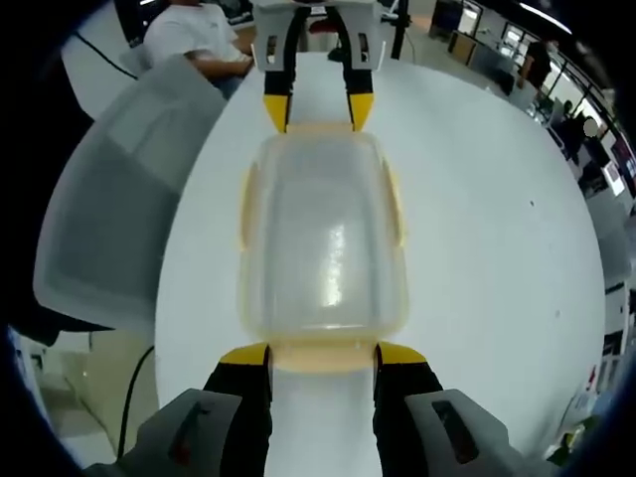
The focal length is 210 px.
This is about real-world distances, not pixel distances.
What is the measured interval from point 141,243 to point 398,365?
0.304m

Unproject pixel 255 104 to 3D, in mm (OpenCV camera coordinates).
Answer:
(-118, -254, 307)

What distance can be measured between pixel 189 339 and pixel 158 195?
20.3 centimetres

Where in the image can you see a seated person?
[194, 40]

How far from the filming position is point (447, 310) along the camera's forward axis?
0.190 metres

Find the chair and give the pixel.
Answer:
(109, 199)

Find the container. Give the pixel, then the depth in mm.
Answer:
[320, 234], 193 mm

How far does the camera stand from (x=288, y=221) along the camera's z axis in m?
0.199

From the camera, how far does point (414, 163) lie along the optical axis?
25.5cm

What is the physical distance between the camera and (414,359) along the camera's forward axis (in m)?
0.082

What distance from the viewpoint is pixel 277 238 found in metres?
0.193

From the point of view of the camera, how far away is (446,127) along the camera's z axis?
0.293 m

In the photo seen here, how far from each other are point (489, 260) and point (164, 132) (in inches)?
20.01

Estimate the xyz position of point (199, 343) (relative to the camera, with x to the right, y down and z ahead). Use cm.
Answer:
(-13.1, 10.6, 18.1)

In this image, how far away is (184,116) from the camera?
256 mm

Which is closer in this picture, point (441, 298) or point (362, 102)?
point (362, 102)

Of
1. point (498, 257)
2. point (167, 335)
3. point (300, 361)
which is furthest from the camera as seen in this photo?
point (498, 257)

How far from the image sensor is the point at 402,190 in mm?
239

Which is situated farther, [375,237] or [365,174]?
[365,174]

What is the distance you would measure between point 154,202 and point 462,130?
0.539 meters
